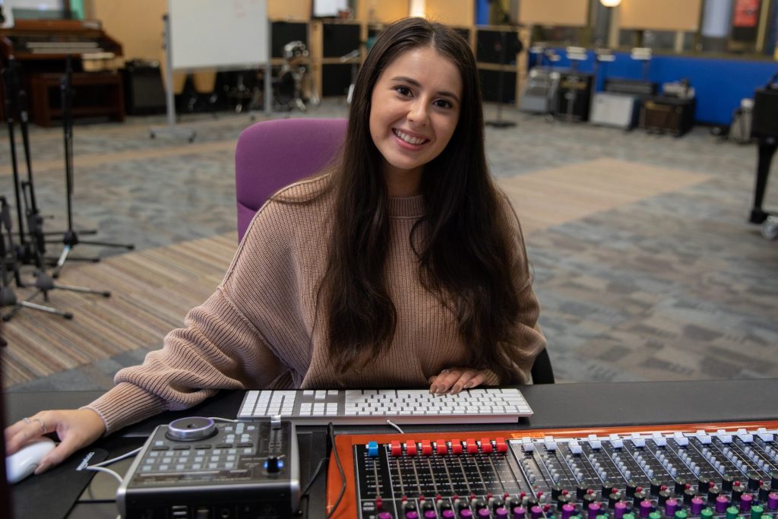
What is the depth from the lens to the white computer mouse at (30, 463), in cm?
88.4
